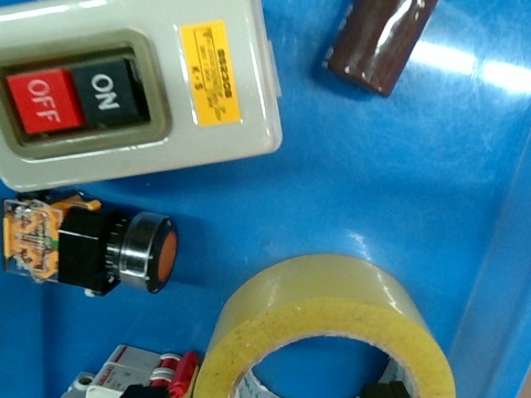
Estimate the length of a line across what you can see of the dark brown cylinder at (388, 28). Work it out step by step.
Physical span ≈ 2.7 cm
Endpoints: (351, 9), (415, 42)
Span in the image = √((415 − 351)² + (42 − 9)²) = 72 px
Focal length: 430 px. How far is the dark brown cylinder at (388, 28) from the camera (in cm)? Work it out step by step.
Depth = focal length × physical span / span in the image = 430 × 2.7 / 72 = 16.1 cm
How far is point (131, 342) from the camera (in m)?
0.23
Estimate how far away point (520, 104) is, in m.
0.19
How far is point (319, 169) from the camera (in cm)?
19.7
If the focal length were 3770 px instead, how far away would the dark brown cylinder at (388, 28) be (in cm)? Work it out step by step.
Depth = focal length × physical span / span in the image = 3770 × 2.7 / 72 = 141.4 cm
